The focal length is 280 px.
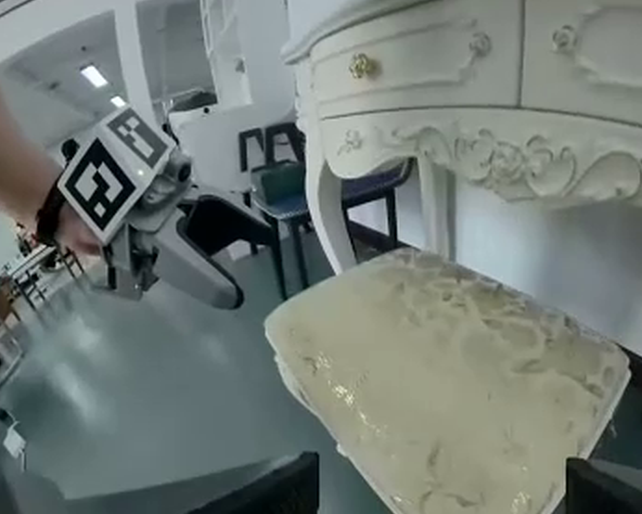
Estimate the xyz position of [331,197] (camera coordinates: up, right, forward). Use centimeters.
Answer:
(13.0, 1.9, 64.1)

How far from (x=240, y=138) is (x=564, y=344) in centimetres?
158.5

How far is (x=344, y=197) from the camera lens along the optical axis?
0.765 metres

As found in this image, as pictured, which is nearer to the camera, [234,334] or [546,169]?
[546,169]

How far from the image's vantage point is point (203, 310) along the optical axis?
52.74 inches

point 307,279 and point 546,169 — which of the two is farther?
point 307,279

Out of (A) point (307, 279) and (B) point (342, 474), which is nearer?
(B) point (342, 474)

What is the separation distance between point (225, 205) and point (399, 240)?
91.1 centimetres

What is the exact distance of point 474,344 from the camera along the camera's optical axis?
205 millimetres

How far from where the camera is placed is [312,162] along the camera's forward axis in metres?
0.616

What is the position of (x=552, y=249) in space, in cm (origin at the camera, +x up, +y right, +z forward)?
(4.7, 55.5, 54.0)

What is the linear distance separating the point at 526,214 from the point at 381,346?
0.606 m

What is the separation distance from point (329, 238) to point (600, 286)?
664 millimetres

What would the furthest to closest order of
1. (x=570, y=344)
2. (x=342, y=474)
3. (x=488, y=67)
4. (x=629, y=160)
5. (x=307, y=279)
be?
(x=307, y=279) → (x=342, y=474) → (x=488, y=67) → (x=570, y=344) → (x=629, y=160)

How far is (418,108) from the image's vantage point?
12.20 inches

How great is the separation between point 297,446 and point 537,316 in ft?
2.169

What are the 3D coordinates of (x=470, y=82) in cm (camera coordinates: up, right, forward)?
(18.2, 12.9, 24.0)

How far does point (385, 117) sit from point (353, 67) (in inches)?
3.01

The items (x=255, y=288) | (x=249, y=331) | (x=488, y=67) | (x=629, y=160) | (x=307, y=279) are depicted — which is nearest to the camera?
(x=629, y=160)

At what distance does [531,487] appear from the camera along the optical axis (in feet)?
0.327

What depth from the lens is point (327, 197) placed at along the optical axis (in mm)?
636

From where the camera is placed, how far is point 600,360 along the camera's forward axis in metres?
0.144

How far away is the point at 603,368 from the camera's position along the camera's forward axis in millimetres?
138
